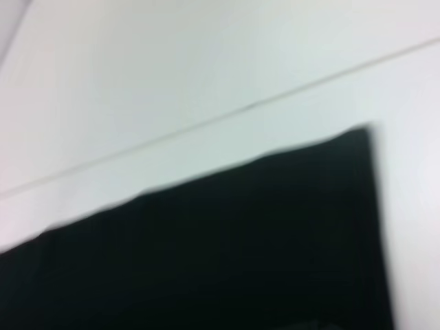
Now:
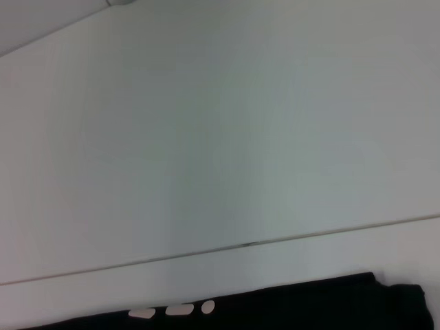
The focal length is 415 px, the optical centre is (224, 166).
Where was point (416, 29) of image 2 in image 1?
out of view
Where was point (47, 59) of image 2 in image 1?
out of view
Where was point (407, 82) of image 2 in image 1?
out of view
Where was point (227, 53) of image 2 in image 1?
out of view
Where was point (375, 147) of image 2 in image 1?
out of view
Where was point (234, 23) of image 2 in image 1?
out of view
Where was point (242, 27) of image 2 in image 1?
out of view
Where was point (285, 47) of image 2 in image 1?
out of view
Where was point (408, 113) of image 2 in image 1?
out of view
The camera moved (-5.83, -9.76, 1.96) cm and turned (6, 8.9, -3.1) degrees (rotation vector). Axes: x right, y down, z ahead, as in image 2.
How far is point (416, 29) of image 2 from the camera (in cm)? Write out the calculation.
In image 1: out of view, so can't triangulate
Depth ≈ 46.7 cm
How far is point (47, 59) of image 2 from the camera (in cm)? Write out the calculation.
In image 1: out of view, so can't triangulate
Depth ≈ 88.6 cm
